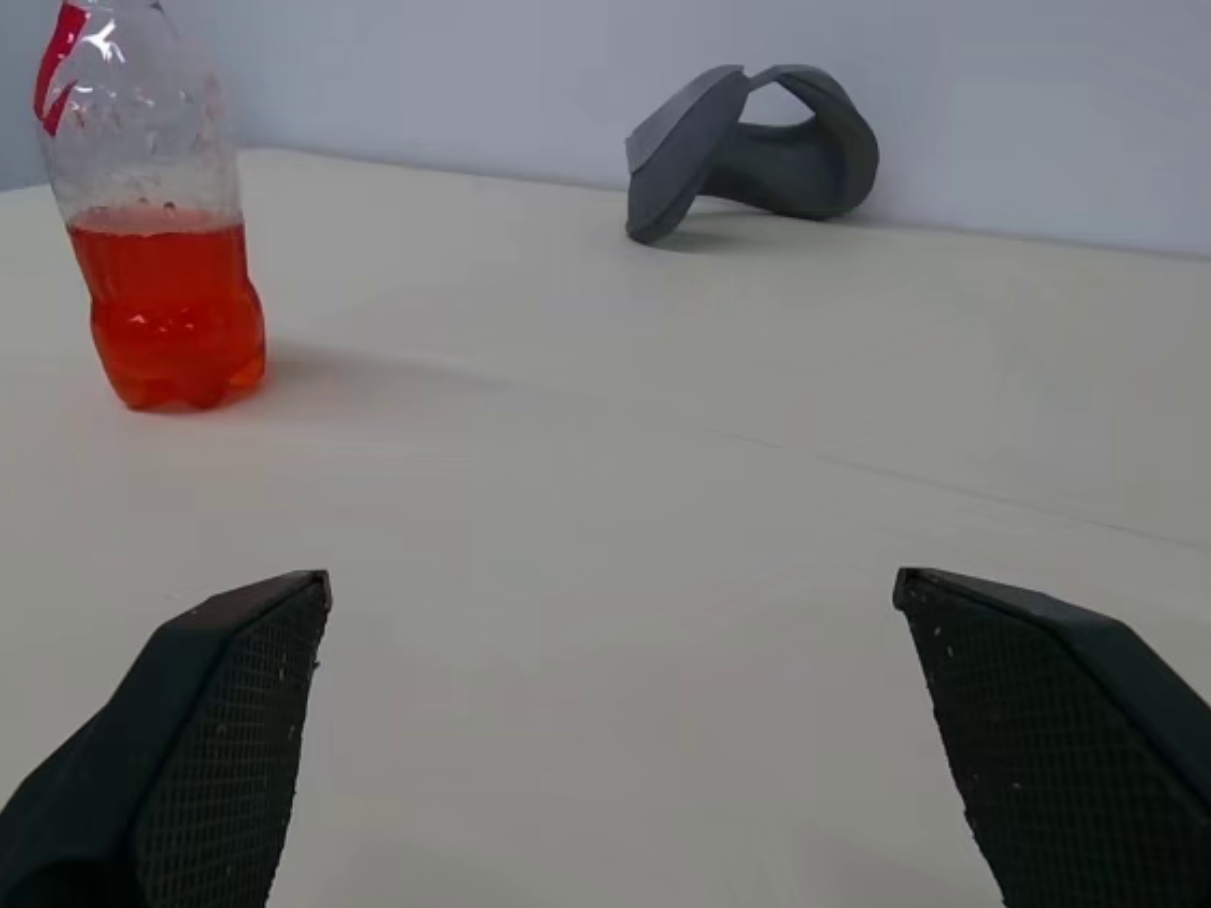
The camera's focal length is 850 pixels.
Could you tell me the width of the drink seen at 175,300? Approx. 55 mm
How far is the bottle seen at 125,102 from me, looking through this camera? Approx. 260 mm
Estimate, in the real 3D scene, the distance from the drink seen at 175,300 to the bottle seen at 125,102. Approx. 62 mm
